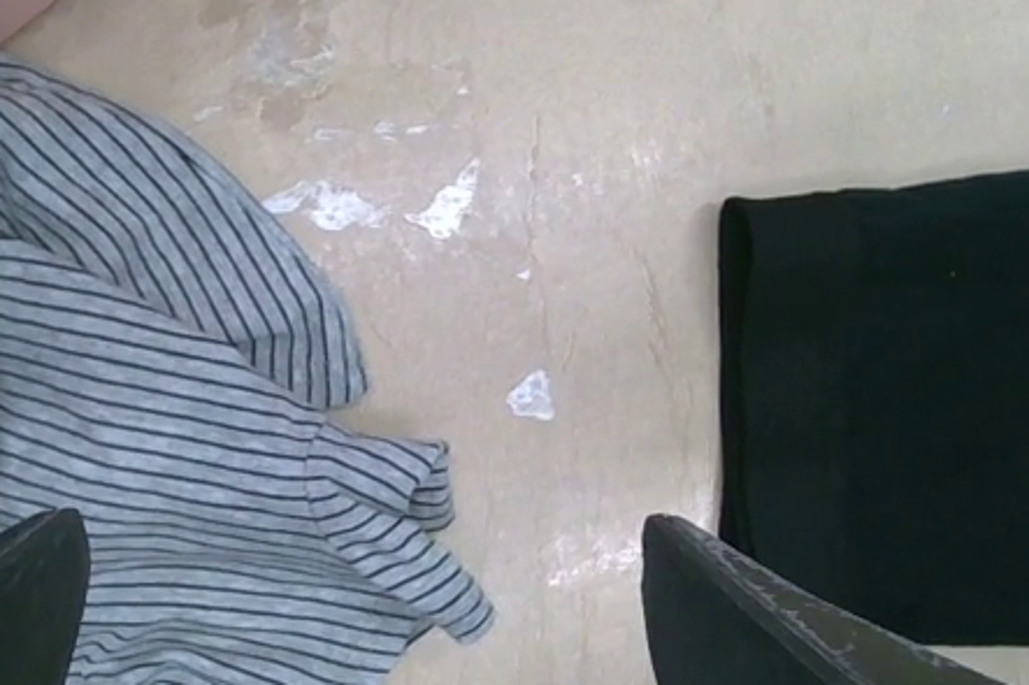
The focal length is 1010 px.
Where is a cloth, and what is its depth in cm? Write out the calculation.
Position in the image: (1002, 333)
Edges: (1009, 175), (1009, 642)
Span in the image = 642 - 175 = 467 px
True span: about 17.8 cm
Depth = focal length * true span / span in the image = 1010 * 17.8 / 467 = 38.5 cm
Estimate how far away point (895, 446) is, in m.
0.371
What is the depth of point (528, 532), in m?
0.348
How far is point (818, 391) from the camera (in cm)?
36.4
